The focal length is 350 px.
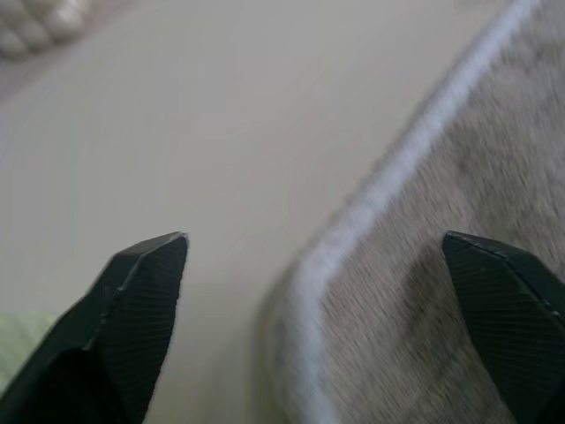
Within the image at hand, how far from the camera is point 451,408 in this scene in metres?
0.081

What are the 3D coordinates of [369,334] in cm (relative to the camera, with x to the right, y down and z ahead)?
(2.3, 3.2, 9.0)

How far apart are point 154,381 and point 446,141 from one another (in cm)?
11.4

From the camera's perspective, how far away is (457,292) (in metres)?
0.085

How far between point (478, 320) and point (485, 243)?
18mm

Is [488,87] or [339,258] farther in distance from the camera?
[488,87]

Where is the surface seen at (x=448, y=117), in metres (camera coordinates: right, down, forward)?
(0.061, -0.035, 0.127)

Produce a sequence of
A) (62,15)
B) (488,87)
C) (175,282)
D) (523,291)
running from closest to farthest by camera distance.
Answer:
(523,291) < (175,282) < (488,87) < (62,15)

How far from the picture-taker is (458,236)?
0.087 metres

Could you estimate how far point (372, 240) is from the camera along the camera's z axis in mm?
103

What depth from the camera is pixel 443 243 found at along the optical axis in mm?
91

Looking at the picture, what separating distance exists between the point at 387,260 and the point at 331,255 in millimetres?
16

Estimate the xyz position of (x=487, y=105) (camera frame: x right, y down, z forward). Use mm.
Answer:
(75, -39, 125)

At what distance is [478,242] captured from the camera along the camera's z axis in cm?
8.3

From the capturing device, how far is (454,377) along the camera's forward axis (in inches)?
3.33

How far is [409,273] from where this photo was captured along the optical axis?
0.324 feet

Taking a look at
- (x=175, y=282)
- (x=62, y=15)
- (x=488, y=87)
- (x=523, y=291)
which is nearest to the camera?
(x=523, y=291)

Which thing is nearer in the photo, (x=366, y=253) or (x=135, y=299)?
(x=135, y=299)

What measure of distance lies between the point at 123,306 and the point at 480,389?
8.3 cm

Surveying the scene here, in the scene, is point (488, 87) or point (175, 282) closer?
point (175, 282)

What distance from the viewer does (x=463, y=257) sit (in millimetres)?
85

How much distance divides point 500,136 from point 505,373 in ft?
0.256
